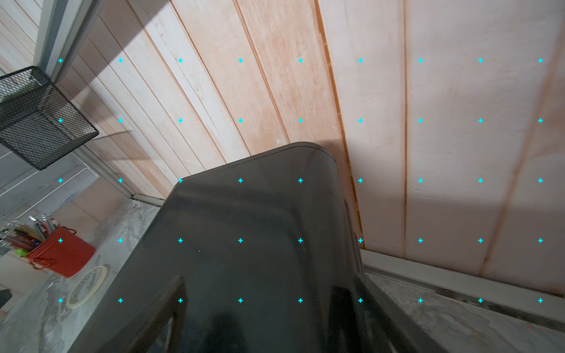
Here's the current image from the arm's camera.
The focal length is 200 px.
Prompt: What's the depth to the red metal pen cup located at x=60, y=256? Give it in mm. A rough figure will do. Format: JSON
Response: {"answer_mm": 532}

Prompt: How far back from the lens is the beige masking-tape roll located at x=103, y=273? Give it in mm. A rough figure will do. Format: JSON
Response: {"answer_mm": 498}

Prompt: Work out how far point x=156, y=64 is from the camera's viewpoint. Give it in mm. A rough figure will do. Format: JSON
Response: {"answer_mm": 291}

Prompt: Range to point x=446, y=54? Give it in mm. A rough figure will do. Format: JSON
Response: {"answer_mm": 124}

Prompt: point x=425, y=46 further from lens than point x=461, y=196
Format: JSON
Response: {"answer": false}

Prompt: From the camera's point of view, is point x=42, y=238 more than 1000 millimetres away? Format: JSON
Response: {"answer": false}

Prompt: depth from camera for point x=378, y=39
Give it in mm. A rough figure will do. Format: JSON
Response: {"answer_mm": 138}

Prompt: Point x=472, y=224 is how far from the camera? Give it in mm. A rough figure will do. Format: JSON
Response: {"answer_mm": 186}

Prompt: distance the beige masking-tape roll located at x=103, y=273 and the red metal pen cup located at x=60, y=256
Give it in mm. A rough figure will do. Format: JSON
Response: {"answer_mm": 150}

